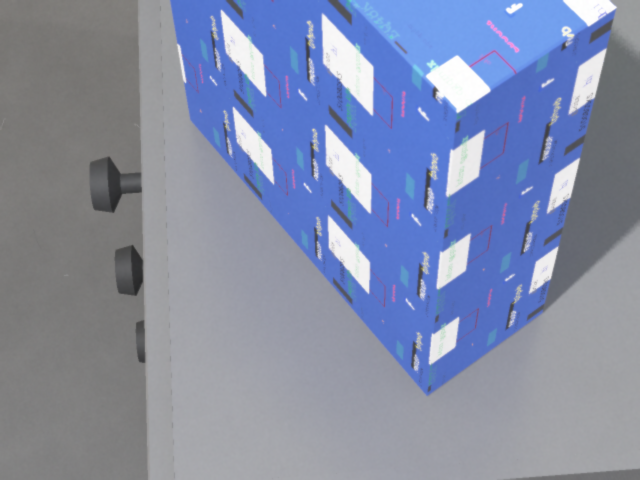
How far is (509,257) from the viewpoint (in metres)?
0.58

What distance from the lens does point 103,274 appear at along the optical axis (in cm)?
98.5

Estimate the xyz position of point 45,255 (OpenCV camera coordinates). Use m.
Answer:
(-0.178, 0.010, 0.992)

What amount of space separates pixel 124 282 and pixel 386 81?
0.36m

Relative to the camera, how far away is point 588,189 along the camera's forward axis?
0.69m

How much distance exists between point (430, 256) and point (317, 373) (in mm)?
123

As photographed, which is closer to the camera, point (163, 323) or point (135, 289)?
point (163, 323)

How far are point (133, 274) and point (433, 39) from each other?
0.38 metres

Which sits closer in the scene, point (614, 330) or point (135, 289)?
point (614, 330)

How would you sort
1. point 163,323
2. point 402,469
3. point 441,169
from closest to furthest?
1. point 441,169
2. point 402,469
3. point 163,323

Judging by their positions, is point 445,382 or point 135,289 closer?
point 445,382

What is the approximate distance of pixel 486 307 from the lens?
1.979 ft

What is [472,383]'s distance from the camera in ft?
2.11

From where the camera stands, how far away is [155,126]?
28.32 inches

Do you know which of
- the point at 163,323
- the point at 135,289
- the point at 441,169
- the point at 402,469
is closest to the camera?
the point at 441,169

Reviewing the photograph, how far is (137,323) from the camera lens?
90.3cm

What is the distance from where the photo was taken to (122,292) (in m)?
0.82

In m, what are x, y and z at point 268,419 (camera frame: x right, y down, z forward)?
(-0.021, 0.074, 0.636)

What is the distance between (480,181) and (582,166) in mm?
200

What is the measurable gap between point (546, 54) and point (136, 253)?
1.322 feet

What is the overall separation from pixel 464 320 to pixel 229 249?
0.415 feet

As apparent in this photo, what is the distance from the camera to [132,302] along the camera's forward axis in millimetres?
974

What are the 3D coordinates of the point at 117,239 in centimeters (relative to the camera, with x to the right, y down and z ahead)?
(-13.2, 0.0, 99.7)
